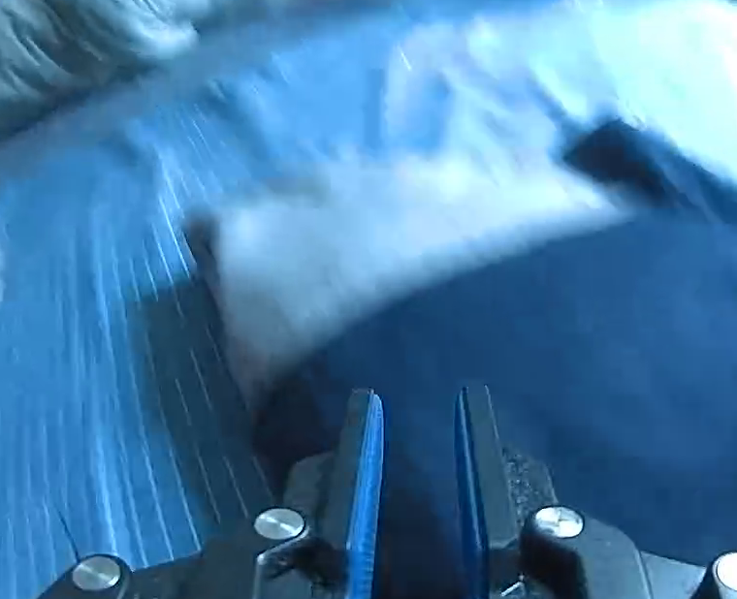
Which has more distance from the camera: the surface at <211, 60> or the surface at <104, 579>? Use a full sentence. Comparing the surface at <211, 60> and the surface at <104, 579>, the more distant object is the surface at <211, 60>.
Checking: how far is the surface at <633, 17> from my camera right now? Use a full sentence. From the lens, the surface at <633, 17> is about 63.0 cm away.
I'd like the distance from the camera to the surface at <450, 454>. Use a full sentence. The distance from the camera to the surface at <450, 454> is 20.5 cm.
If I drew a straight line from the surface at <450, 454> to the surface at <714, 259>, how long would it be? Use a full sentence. The distance of the surface at <450, 454> from the surface at <714, 259> is about 16.2 cm.
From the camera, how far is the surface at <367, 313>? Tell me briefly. The scene depth at the surface at <367, 313> is 26.7 cm.
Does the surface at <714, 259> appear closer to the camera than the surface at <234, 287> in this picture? yes
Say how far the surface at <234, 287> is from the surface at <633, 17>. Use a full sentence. The distance of the surface at <234, 287> from the surface at <633, 17> is about 61.3 cm.
